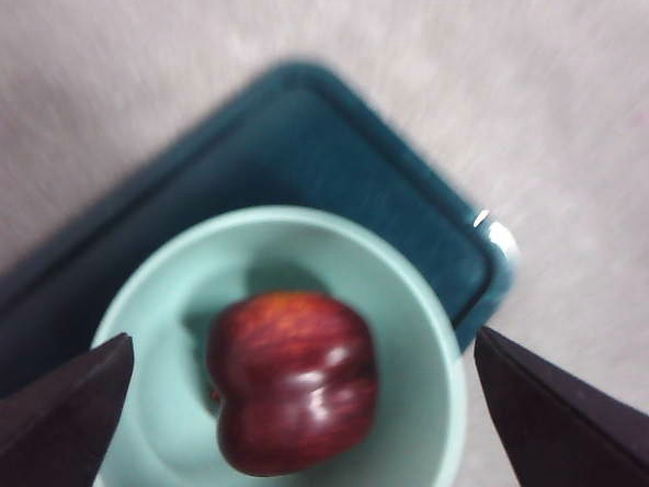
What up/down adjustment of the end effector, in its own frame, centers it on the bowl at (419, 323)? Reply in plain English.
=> In the gripper frame, the vertical correction needed to align with the bowl at (419, 323) is 3.1 cm down.
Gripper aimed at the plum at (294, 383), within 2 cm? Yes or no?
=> No.
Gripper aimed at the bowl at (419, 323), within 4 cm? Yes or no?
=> No.
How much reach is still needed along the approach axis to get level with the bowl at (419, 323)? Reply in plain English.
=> Projected onto the approach axis, the distance from the fingertips to the bowl at (419, 323) comes to 6.0 cm.
